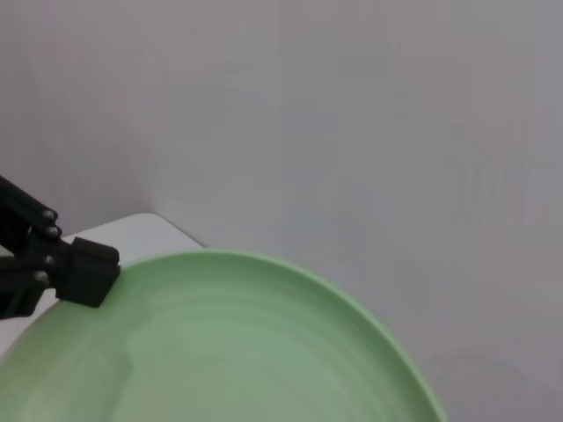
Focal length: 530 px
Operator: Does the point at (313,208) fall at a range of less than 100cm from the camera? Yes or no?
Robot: yes
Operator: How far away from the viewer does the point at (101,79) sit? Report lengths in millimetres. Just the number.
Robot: 718
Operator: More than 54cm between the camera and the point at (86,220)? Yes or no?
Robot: yes
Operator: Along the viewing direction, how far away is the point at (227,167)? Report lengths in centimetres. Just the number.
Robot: 57.9
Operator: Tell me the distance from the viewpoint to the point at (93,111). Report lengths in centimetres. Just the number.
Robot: 76.8
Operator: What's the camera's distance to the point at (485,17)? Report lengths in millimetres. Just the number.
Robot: 327
